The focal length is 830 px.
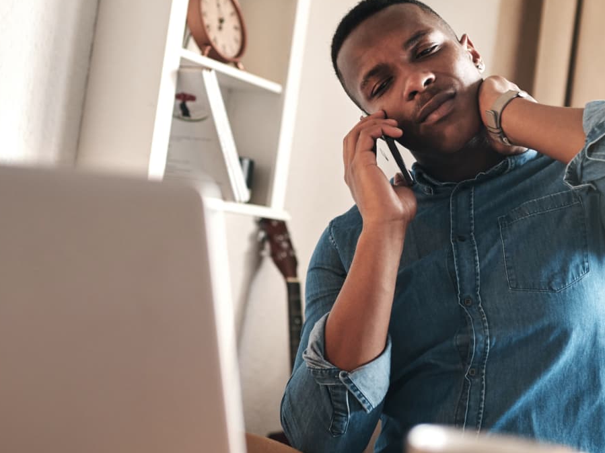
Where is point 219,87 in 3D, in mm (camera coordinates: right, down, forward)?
(-178, -297, 1780)

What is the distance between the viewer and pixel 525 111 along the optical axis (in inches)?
44.4

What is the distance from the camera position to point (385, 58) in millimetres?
1244

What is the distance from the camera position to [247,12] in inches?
76.2

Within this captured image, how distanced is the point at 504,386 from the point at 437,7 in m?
1.91

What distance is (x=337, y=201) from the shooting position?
2.56 meters

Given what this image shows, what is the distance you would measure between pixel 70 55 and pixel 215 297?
130 centimetres

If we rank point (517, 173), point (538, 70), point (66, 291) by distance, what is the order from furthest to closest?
point (538, 70)
point (517, 173)
point (66, 291)

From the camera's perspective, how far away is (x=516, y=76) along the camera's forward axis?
96.6 inches

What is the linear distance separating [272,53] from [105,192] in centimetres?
149

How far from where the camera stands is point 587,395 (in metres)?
1.07

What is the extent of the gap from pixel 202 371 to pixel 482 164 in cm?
91

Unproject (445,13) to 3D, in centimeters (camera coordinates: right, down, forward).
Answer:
(47, -71, 271)

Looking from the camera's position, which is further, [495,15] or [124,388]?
[495,15]

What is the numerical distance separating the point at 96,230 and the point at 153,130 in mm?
1116

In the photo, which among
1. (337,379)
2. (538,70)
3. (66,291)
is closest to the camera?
(66,291)

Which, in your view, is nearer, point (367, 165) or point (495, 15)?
point (367, 165)

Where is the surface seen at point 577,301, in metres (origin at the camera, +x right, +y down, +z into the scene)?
(0.37, 0.10, 1.09)

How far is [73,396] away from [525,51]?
2232mm

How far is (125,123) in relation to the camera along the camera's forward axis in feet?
5.22

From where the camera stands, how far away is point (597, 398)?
1071 millimetres

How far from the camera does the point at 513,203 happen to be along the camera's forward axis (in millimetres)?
1205

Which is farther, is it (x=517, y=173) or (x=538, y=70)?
(x=538, y=70)
